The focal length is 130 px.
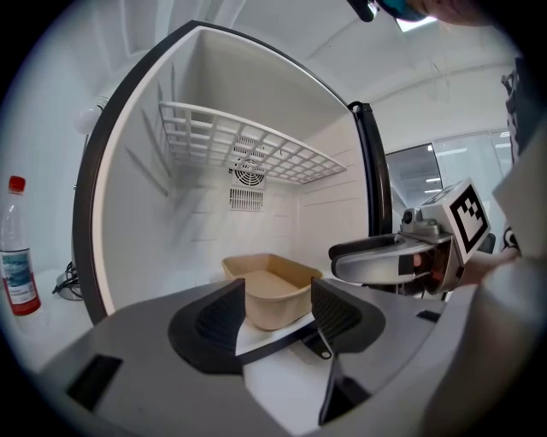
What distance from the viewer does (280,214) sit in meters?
0.38

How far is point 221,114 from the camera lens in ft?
0.40

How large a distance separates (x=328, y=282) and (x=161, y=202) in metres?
0.25

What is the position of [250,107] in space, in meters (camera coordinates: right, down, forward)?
(-0.060, -0.268, 0.251)

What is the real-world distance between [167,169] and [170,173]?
0.03m

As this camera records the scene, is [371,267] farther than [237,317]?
Yes

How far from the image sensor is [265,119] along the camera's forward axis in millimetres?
291

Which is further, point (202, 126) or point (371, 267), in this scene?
point (202, 126)

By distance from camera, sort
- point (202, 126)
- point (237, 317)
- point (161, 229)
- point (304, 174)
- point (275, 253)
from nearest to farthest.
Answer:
point (237, 317)
point (202, 126)
point (161, 229)
point (304, 174)
point (275, 253)

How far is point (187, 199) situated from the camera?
0.24 metres

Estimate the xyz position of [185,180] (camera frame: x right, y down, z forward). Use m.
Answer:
(-0.196, -0.083, 0.239)

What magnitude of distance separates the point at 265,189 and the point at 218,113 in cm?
23.4

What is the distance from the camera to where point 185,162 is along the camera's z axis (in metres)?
0.23

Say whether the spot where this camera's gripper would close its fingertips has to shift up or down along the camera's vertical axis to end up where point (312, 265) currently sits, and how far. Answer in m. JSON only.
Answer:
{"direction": "down", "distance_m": 0.082}

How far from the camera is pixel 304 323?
0.14m

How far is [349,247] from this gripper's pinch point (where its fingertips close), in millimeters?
120

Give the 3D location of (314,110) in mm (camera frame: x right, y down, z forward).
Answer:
(97, -271, 258)

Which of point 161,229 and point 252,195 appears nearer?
point 161,229

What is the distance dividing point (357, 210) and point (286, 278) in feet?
0.70

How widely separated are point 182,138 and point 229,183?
0.15 meters

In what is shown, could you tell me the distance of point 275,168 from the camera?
29.3cm

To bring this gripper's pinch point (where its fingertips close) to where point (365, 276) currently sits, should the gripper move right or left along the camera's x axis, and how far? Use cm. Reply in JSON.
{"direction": "right", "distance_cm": 7.7}

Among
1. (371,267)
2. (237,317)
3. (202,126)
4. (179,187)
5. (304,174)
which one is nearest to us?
(237,317)

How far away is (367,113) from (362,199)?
0.771 feet

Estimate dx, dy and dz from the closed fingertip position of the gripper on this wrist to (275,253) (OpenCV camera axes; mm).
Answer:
(-8, 48, 253)

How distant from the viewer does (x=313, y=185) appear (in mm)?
363

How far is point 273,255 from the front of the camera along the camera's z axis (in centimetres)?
26.9
